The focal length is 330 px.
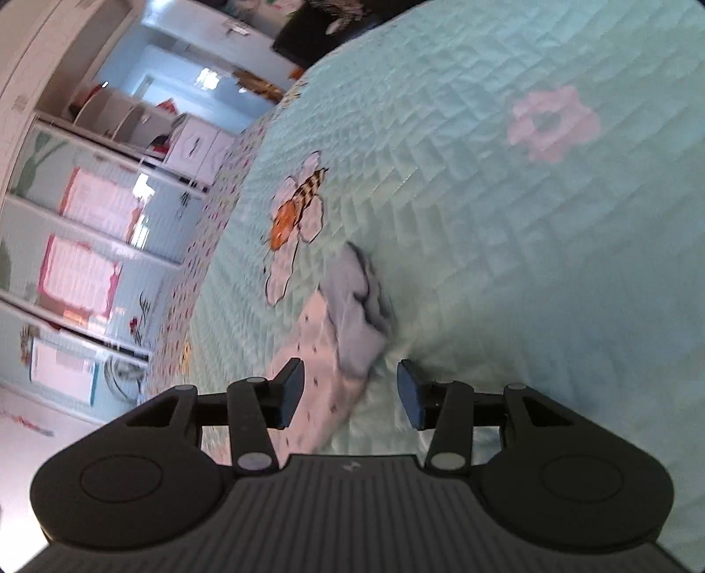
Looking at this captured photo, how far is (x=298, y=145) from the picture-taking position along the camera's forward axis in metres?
0.352

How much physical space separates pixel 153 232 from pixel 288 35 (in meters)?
1.531

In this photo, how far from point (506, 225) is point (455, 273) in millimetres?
26

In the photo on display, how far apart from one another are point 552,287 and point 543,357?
2.1 cm

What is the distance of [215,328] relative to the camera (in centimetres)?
40.0

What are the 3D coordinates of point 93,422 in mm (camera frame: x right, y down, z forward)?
(-2146, 1084, 1886)

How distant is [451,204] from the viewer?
0.428ft

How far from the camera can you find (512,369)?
92 millimetres

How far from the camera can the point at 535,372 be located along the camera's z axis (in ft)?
0.275

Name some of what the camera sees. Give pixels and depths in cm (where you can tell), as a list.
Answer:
- cabinets [88, 229]: 164.8 cm
- sleeve cuff [357, 318]

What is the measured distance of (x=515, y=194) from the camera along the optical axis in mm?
105

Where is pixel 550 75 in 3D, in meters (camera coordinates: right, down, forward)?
(0.082, -0.090, 0.099)

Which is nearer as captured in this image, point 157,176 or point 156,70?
point 157,176

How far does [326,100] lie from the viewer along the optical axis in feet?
1.086

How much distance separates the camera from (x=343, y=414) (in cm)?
14.5

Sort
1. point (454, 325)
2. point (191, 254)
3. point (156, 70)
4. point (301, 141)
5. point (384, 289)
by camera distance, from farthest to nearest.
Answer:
point (156, 70), point (191, 254), point (301, 141), point (384, 289), point (454, 325)

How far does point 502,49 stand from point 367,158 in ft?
0.367

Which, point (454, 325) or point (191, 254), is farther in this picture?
point (191, 254)
